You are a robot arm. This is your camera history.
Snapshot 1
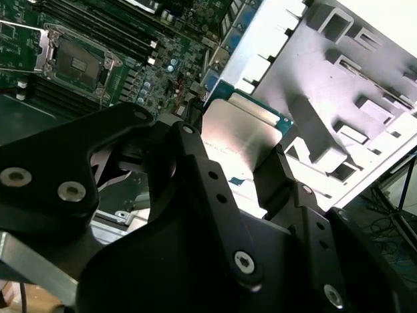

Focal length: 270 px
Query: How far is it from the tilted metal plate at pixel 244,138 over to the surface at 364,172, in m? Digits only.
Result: 0.423
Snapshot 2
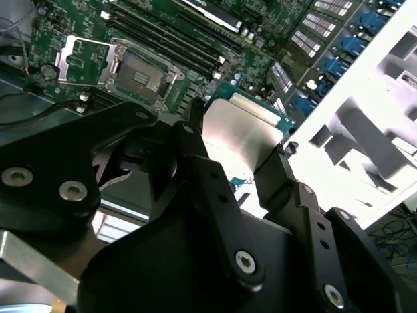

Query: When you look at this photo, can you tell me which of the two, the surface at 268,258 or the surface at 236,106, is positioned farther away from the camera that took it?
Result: surface at 236,106
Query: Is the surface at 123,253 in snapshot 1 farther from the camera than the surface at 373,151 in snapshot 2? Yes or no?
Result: no
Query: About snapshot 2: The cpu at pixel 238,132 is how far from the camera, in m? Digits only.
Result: 0.146
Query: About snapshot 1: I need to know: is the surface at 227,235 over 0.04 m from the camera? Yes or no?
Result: yes
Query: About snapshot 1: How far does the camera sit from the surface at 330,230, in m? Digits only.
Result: 0.096
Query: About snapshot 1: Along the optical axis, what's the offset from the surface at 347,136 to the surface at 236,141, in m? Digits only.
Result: -0.267
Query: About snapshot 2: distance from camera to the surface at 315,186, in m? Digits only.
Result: 0.490
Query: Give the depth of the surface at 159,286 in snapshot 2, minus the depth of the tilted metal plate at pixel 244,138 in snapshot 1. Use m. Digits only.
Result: -0.088
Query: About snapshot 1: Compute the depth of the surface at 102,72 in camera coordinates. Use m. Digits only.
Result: 0.355
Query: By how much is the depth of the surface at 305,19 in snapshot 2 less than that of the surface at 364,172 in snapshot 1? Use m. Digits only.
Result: 0.179
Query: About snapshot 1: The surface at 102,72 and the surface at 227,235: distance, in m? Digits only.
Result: 0.350
